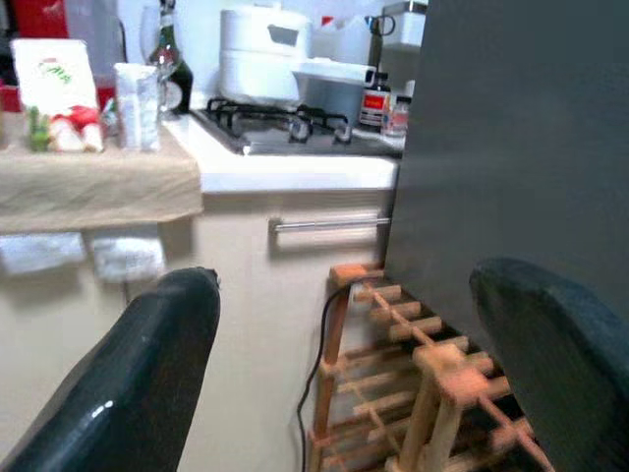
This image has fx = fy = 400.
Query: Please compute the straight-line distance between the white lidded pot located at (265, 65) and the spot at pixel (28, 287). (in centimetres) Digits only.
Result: 54.1
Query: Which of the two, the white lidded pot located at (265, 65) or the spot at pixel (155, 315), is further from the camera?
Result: white lidded pot located at (265, 65)
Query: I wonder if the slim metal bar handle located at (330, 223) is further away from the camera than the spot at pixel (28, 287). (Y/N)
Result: Y.
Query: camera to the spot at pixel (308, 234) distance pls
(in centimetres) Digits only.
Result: 57.1
